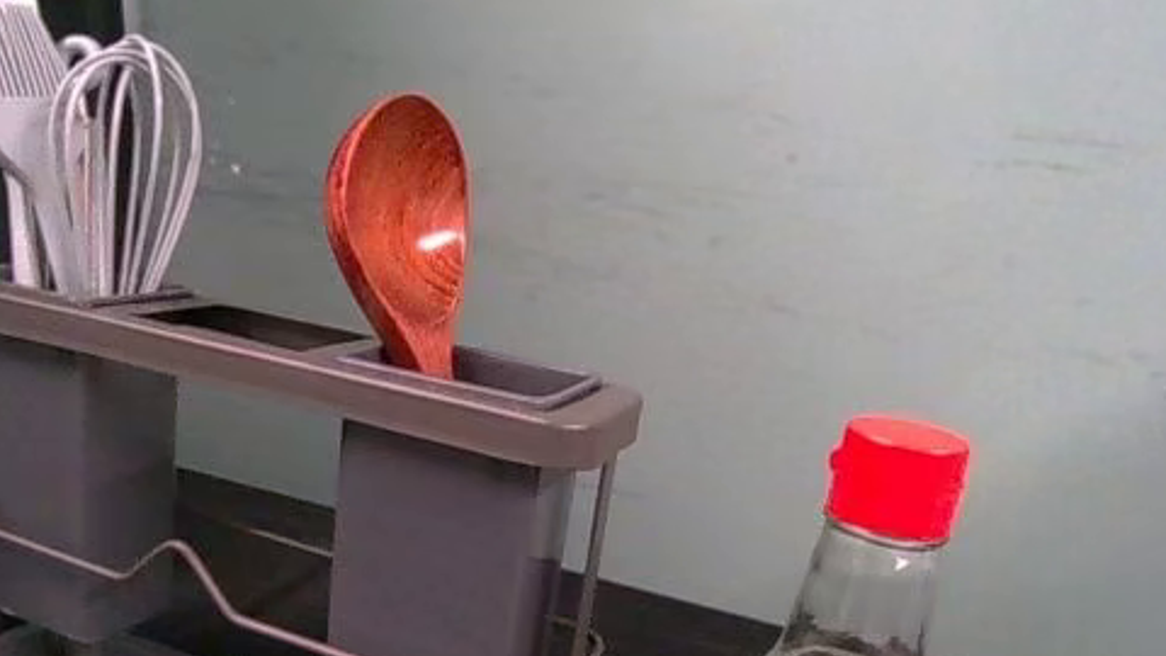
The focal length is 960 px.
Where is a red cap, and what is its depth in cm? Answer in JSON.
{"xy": [900, 470], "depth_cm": 21.1}
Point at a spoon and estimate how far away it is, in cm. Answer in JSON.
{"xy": [397, 205], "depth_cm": 27.4}
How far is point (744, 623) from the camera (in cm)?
51.6
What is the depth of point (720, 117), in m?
0.748
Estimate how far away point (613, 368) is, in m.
0.830
